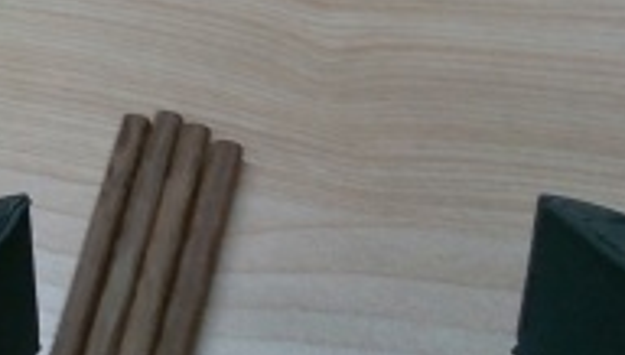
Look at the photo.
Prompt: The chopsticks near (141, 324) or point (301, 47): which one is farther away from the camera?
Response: point (301, 47)

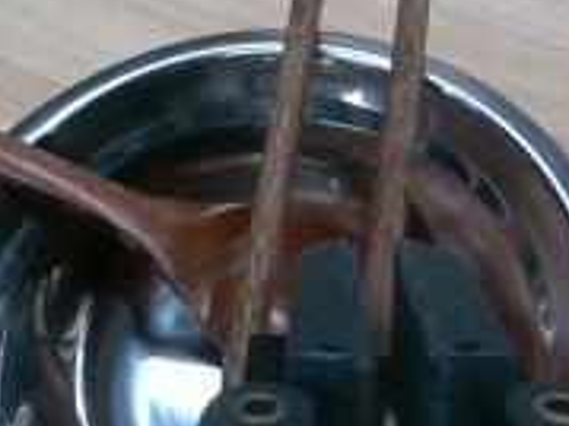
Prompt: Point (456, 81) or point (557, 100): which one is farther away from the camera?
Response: point (557, 100)

